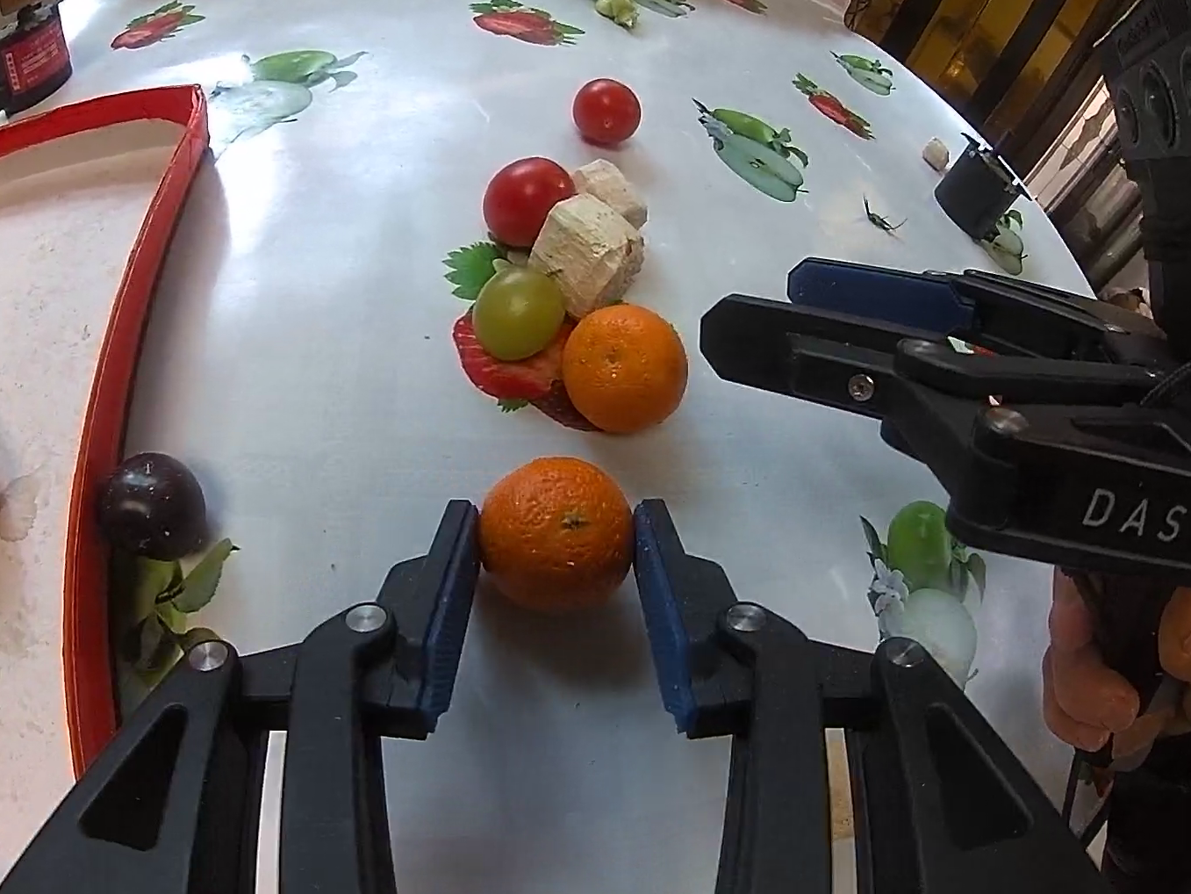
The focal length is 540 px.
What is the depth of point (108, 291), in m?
0.138
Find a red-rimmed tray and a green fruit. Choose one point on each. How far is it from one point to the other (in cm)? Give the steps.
Red-rimmed tray: pixel (130, 138), depth ≈ 16.7 cm
Green fruit: pixel (520, 309), depth ≈ 15.1 cm
Offset in the image plane ≈ 19.7 cm
Depth offset = 16.7 - 15.1 = 1.6 cm
Total distance = √(offset in the image plane² + depth offset²) = √(19.7² + 1.6²) = 19.8 cm
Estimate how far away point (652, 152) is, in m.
0.246
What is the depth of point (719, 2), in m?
0.468
